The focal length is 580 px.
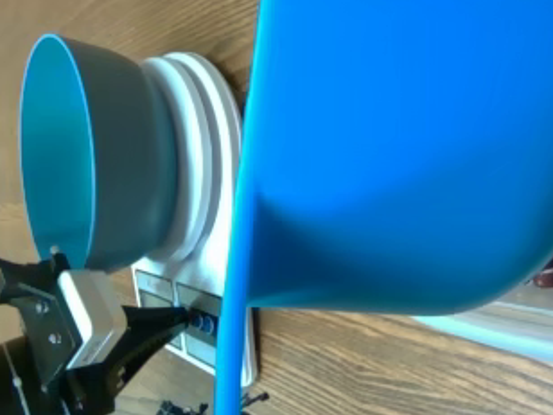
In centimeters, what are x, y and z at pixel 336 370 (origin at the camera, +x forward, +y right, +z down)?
(31.9, 3.2, 8.9)

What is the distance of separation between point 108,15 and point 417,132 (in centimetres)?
52.1

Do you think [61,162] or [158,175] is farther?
[61,162]

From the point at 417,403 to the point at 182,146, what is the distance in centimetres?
19.3

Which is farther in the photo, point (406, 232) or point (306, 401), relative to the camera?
point (306, 401)

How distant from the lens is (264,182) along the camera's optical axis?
9.5cm

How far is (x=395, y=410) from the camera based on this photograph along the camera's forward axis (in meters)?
0.29

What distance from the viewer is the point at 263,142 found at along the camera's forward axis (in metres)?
0.10

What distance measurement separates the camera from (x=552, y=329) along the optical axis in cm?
15.2

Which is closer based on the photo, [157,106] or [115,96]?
[115,96]

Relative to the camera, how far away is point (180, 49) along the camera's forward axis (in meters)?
0.44

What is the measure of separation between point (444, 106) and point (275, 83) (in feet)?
0.09

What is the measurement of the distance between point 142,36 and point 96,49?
153 mm

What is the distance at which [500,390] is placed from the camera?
24.3 centimetres

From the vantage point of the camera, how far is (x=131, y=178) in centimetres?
31.9

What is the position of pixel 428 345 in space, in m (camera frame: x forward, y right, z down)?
(0.270, 0.068, 0.063)

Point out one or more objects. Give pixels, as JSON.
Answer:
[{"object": "bowl", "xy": [90, 148]}]

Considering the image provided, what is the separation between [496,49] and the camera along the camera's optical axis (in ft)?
0.33
